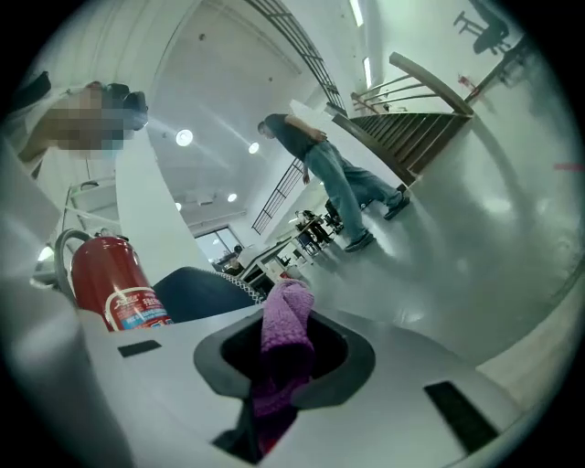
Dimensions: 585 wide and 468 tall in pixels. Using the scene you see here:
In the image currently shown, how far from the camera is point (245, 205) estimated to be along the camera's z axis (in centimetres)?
796.4

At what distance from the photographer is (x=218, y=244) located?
6.717 meters

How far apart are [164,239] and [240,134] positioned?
593.1 cm

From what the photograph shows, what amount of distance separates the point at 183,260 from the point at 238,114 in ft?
19.060

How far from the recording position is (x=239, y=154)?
5.223 metres

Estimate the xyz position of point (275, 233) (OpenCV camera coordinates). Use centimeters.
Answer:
(-76.4, -16.0, 795.9)

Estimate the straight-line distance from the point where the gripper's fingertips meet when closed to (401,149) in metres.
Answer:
2.510

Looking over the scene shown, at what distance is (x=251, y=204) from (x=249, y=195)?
54.7 centimetres

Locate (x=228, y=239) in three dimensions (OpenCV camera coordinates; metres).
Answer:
(-3.284, 0.195, 7.139)

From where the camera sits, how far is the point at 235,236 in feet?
24.478

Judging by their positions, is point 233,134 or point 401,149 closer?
point 401,149

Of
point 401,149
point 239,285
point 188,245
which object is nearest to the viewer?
point 239,285

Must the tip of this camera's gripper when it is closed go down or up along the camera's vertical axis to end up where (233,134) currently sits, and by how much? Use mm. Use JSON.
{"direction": "up", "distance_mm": 3921}

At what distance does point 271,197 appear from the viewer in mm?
6882

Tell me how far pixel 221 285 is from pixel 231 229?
785.4 centimetres

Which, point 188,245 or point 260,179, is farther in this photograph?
point 260,179

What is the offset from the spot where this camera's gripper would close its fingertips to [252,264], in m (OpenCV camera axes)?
(-0.525, 0.365, 1.880)

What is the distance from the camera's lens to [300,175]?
18.732 ft

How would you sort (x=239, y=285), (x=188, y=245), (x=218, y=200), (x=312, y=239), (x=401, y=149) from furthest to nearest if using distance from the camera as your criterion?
1. (x=218, y=200)
2. (x=312, y=239)
3. (x=401, y=149)
4. (x=188, y=245)
5. (x=239, y=285)

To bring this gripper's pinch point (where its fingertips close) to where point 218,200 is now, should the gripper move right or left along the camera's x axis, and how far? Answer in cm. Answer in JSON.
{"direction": "left", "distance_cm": 346.9}

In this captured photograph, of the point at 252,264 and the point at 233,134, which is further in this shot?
the point at 233,134

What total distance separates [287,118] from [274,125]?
0.147 meters

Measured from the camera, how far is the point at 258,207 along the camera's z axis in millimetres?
7531

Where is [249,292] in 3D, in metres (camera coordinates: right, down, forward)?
(-0.075, 0.105, 0.246)

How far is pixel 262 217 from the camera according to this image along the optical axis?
297.29 inches

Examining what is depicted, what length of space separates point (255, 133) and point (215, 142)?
1.706 meters

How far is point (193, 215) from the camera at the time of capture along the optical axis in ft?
19.185
